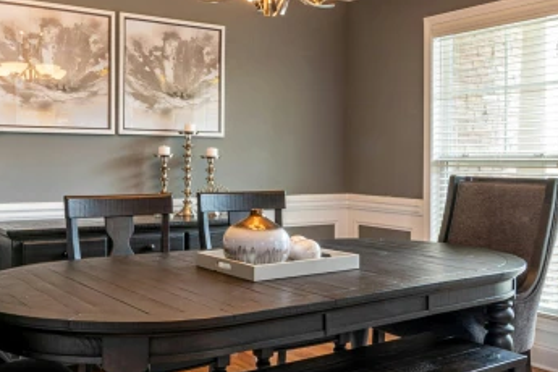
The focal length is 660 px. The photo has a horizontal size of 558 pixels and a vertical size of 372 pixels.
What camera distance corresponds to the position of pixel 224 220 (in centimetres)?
359

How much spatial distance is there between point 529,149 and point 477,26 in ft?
2.77

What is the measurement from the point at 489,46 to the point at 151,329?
3.32 m

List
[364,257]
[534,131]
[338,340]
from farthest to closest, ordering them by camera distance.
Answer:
[534,131] → [338,340] → [364,257]

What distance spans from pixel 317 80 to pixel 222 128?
94cm

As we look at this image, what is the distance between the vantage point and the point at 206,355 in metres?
1.65

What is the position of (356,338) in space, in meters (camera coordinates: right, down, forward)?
(0.35, 0.71, 3.03)

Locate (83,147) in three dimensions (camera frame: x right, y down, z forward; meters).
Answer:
(-1.16, -0.22, 3.82)

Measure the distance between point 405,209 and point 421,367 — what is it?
2486 mm

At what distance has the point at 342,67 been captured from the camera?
509 cm

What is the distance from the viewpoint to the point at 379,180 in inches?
191

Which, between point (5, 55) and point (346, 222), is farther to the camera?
point (346, 222)

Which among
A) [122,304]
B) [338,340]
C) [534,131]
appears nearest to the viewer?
[122,304]

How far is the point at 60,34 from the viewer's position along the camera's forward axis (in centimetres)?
371

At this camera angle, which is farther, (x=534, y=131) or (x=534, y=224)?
(x=534, y=131)

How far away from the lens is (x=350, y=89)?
5.08 meters

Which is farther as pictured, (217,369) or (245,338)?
(217,369)

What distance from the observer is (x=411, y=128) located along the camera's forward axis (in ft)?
15.1

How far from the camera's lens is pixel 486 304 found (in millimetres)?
2538

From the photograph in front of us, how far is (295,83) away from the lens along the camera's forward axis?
189 inches

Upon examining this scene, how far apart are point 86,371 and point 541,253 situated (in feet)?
6.40

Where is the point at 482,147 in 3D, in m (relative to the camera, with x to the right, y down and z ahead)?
(1.26, -0.23, 4.22)

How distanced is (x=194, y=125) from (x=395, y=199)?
4.97 feet
